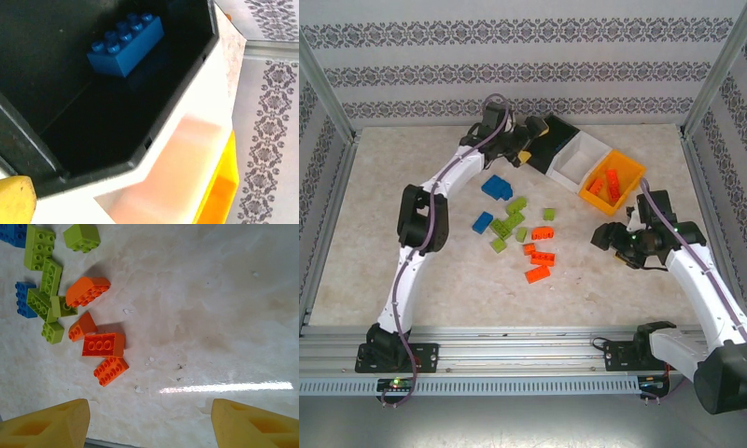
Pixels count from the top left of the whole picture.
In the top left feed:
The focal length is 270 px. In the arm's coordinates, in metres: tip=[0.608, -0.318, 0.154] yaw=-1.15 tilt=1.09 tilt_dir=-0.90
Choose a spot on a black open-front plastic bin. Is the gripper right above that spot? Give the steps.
Black open-front plastic bin: at (21, 30)
Where the gripper would land: (21, 143)
Gap right in the picture ≈ 0.032 m
Gap up in the picture ≈ 0.055 m
Picture right, in the arm's axes = (cos(yaw), sin(yaw)) = (cos(-1.15), sin(-1.15)) = (0.408, -0.913)
Picture up, in the arm's axes = (-sin(yaw), cos(yaw)) = (0.913, 0.408)
Move = gap right · picture right + gap up · picture up = 0.032 · (0.408, -0.913) + 0.055 · (0.913, 0.408) = (0.063, -0.007) m
New position = tip + move = (0.608, -0.318) + (0.063, -0.007) = (0.671, -0.325) m
Distance to move = √(0.063² + (-0.007)²) = 0.063 m
Lined up (within 0.02 m)? 0.063 ≥ 0.02, so no
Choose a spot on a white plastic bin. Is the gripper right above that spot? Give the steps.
White plastic bin: at (183, 147)
Where the gripper would land: (21, 143)
Gap right in the picture ≈ 0.181 m
Gap up in the picture ≈ -0.075 m
Picture right, in the arm's axes = (cos(yaw), sin(yaw)) = (cos(-1.15), sin(-1.15)) = (0.408, -0.913)
Picture up, in the arm's axes = (-sin(yaw), cos(yaw)) = (0.913, 0.408)
Move = gap right · picture right + gap up · picture up = 0.181 · (0.408, -0.913) + (-0.075) · (0.913, 0.408) = (0.005, -0.196) m
New position = tip + move = (0.608, -0.318) + (0.005, -0.196) = (0.613, -0.514) m
Distance to move = √(0.005² + (-0.196)²) = 0.196 m
Lined up (within 0.02 m)? 0.196 ≥ 0.02, so no
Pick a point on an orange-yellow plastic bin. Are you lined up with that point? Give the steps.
Orange-yellow plastic bin: at (218, 201)
Where the gripper would land: (21, 143)
Gap right in the picture ≈ 0.246 m
Gap up in the picture ≈ -0.176 m
Picture right, in the arm's axes = (cos(yaw), sin(yaw)) = (cos(-1.15), sin(-1.15)) = (0.408, -0.913)
Picture up, in the arm's axes = (-sin(yaw), cos(yaw)) = (0.913, 0.408)
Move = gap right · picture right + gap up · picture up = 0.246 · (0.408, -0.913) + (-0.176) · (0.913, 0.408) = (-0.060, -0.296) m
New position = tip + move = (0.608, -0.318) + (-0.060, -0.296) = (0.548, -0.614) m
Distance to move = √((-0.060)² + (-0.296)²) = 0.302 m
Lined up (within 0.02 m)? 0.302 ≥ 0.02, so no
